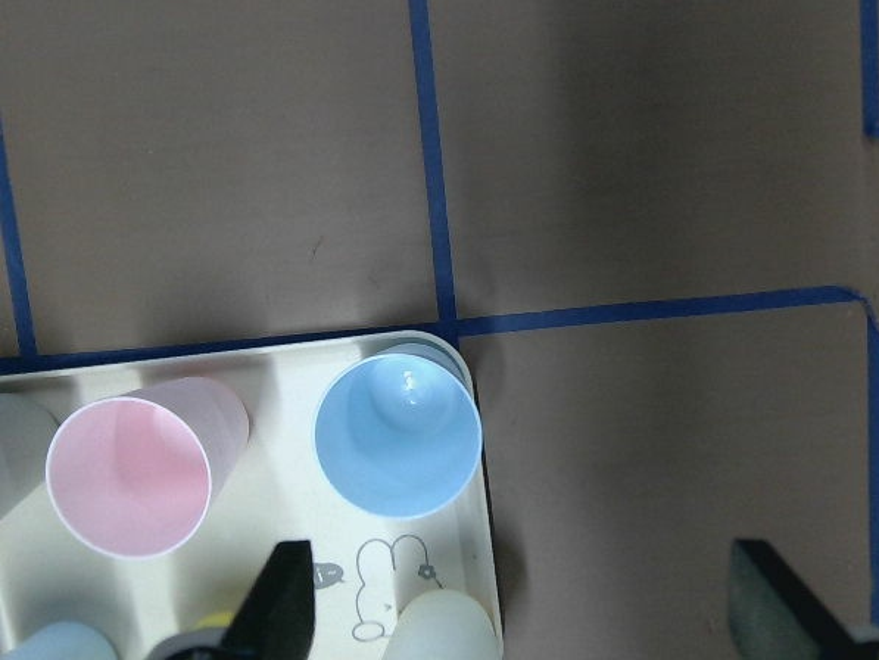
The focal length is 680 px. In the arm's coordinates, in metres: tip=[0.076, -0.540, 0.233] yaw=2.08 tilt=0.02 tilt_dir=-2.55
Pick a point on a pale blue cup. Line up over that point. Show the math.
Pale blue cup: pixel (398, 420)
Where the gripper would land: (500, 373)
Gap right in the image ≈ -0.059 m
Gap up in the image ≈ -0.026 m
Image right, in the arm's axes = (cos(yaw), sin(yaw)) = (cos(2.08), sin(2.08)) = (-0.487, 0.873)
Image up, in the arm's axes = (-sin(yaw), cos(yaw)) = (-0.873, -0.487)
Move = gap right · image right + gap up · image up = -0.059 · (-0.487, 0.873) + (-0.026) · (-0.873, -0.487) = (0.051, -0.039) m
Goal = tip + move = (0.076, -0.540) + (0.051, -0.039) = (0.127, -0.579) m
Distance to move = √(0.051² + (-0.039)²) = 0.064 m
Already lined up (within 0.02 m)? 0.064 ≥ 0.02, so no
